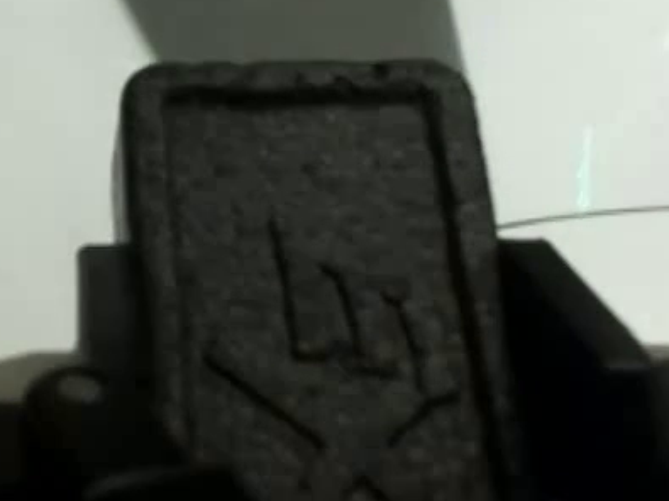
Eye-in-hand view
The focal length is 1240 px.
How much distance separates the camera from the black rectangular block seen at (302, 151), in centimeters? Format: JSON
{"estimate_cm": 17.4}
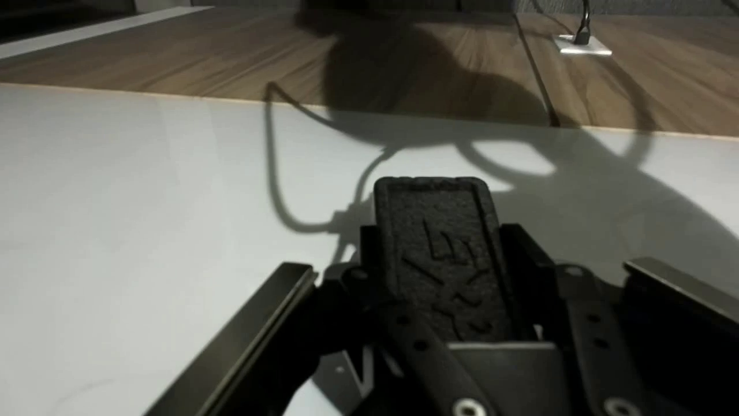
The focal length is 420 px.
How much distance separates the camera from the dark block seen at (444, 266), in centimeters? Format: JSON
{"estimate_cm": 15.0}
